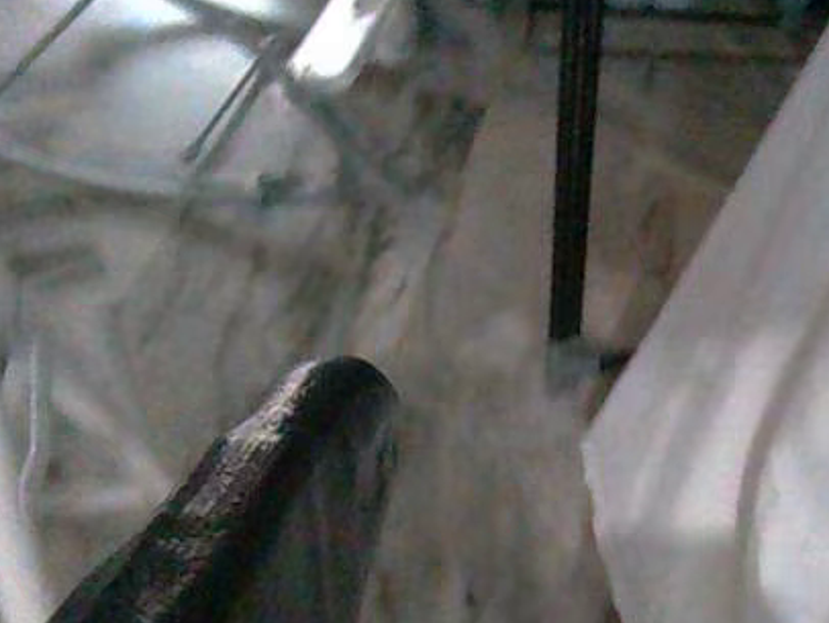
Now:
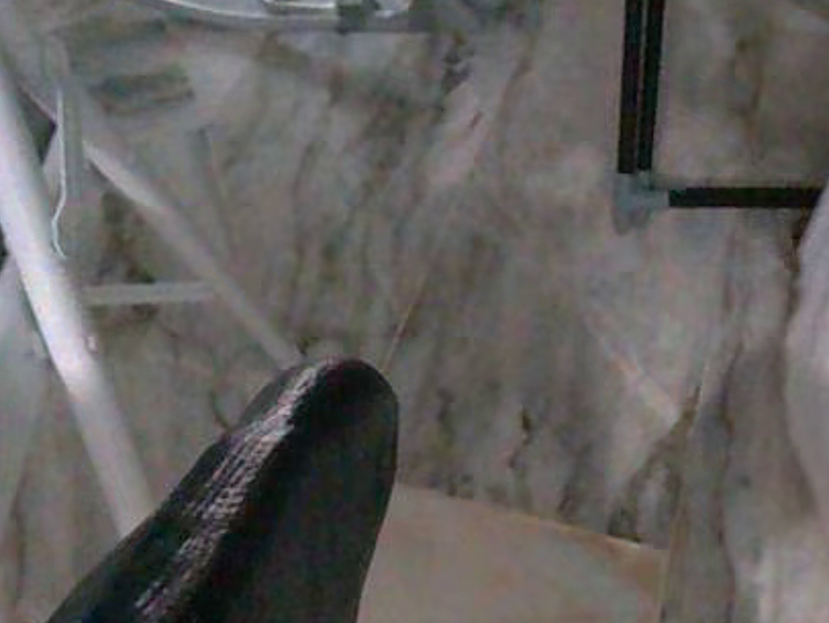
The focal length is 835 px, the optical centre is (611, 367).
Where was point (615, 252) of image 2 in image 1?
[549, 419]
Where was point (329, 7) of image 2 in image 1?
[250, 180]
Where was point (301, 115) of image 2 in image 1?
[221, 287]
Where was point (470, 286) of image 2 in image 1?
[404, 458]
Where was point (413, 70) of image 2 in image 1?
[336, 240]
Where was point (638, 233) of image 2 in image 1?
[570, 399]
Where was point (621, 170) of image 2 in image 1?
[553, 336]
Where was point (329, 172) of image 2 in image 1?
[253, 346]
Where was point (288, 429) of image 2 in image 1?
on the gripper
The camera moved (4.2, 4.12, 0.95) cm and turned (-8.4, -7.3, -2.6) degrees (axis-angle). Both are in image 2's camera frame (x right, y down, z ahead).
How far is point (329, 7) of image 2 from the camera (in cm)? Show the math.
Same point in image 1: (250, 180)
Lens distortion: small
Corrected for the turn = (250, 180) rotated by (8.4, 7.3, 2.6) degrees = (369, 44)
Shift in x = 369 − 329 = 40 px
Pixels from centre = 369 − 611 = -242 px
Depth = (focal length × move right − pixels from centre × move ahead) / shift = (835 × 4.2 − (-242) × 0.95) / 40 = (3507 − (-229.9)) / 40 = 3736.9 / 40 = 93.4 cm
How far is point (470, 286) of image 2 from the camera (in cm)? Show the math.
Same point in image 1: (404, 458)
Lens distortion: small
Corrected for the turn = (404, 458) rotated by (8.4, 7.3, 2.6) degrees = (514, 328)
Shift in x = 514 − 470 = 44 px
Pixels from centre = 514 − 611 = -97 px
Depth = (focal length × move right − pixels from centre × move ahead) / shift = (835 × 4.2 − (-97) × 0.95) / 44 = (3507 − (-92.15)) / 44 = 3599.15 / 44 = 81.8 cm
